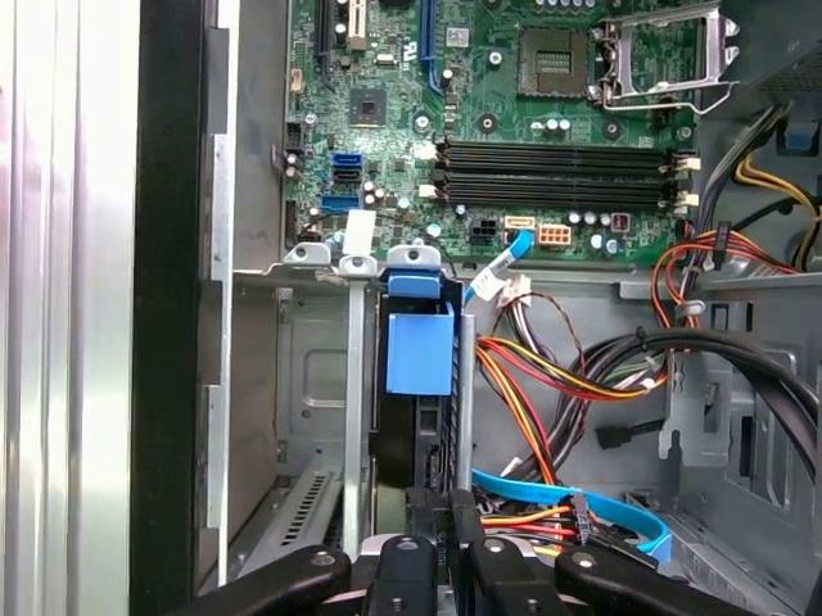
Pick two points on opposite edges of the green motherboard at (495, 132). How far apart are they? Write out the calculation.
Real size ≈ 24.6 cm
Edges: (287, 132), (692, 132)
Apparent size = 692 - 287 = 405 px
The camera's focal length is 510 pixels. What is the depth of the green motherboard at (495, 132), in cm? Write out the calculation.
Distance = focal length × real size / apparent size = 510 × 24.6 / 405 = 31.0 cm
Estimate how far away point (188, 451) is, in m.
0.151
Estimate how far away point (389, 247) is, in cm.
30.9
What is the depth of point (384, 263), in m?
0.169
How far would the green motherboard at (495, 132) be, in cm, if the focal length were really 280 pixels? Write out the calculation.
Distance = focal length × real size / apparent size = 280 × 24.6 / 405 = 17.0 cm
